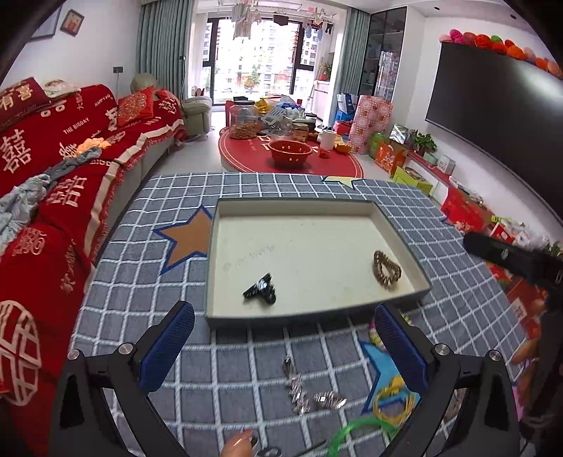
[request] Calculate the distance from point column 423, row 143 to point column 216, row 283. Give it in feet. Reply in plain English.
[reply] Between point column 423, row 143 and point column 216, row 283, the distance is 8.4 ft.
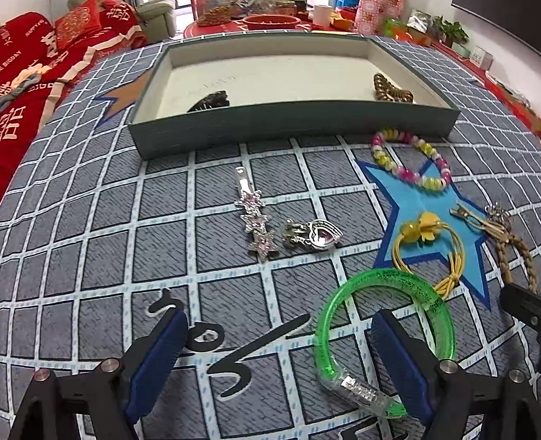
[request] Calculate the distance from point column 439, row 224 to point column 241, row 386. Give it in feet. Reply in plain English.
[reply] Between point column 439, row 224 and point column 241, row 386, the distance is 0.5 ft.
